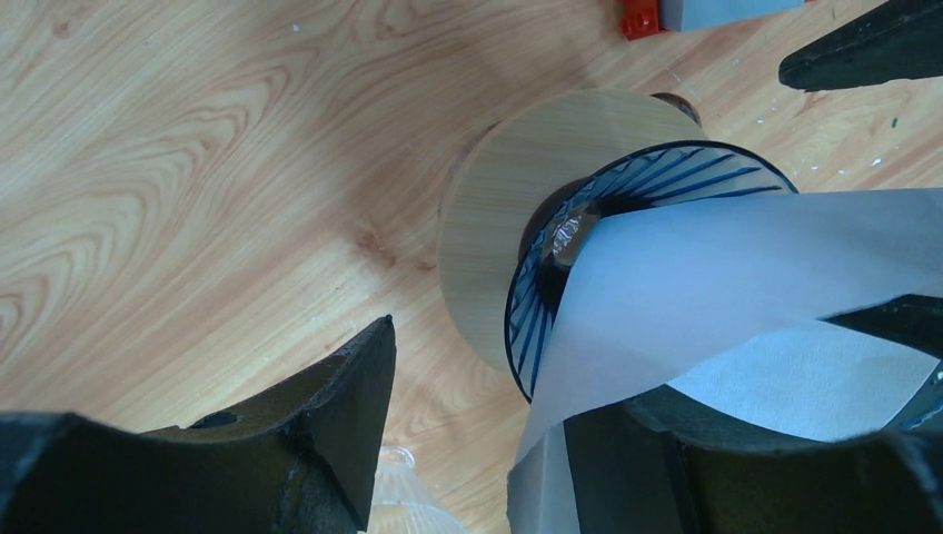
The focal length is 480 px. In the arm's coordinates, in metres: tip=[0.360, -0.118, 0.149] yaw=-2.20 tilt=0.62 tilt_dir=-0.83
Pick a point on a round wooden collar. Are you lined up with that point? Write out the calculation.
Round wooden collar: at (506, 223)
Where the gripper would land if lowered vertically: (464, 295)
Offset right in the image ≈ 0.015 m
Offset up in the image ≈ 0.027 m
Image right, in the arm's axes = (cos(yaw), sin(yaw)) = (cos(-2.20), sin(-2.20)) = (-0.589, -0.808)
Image up, in the arm's axes = (-sin(yaw), cos(yaw)) = (0.808, -0.589)
Move = offset right × image right + offset up × image up = 0.015 × (-0.589, -0.808) + 0.027 × (0.808, -0.589) = (0.013, -0.028) m
New position = tip + move = (0.360, -0.118) + (0.013, -0.028) = (0.373, -0.146) m
Distance to move = √(0.013² + (-0.028)²) = 0.031 m
Lined up (within 0.02 m)? 0.031 ≥ 0.02, so no
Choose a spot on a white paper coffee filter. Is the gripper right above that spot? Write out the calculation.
White paper coffee filter: at (734, 267)
Where the gripper would land if lowered vertically: (464, 295)
Offset right in the image ≈ 0.052 m
Offset up in the image ≈ 0.030 m
Image right, in the arm's axes = (cos(yaw), sin(yaw)) = (cos(-2.20), sin(-2.20)) = (-0.589, -0.808)
Image up, in the arm's axes = (-sin(yaw), cos(yaw)) = (0.808, -0.589)
Move = offset right × image right + offset up × image up = 0.052 × (-0.589, -0.808) + 0.030 × (0.808, -0.589) = (-0.006, -0.060) m
New position = tip + move = (0.360, -0.118) + (-0.006, -0.060) = (0.354, -0.178) m
Distance to move = √((-0.006)² + (-0.060)²) = 0.060 m
Lined up (within 0.02 m)? 0.060 ≥ 0.02, so no
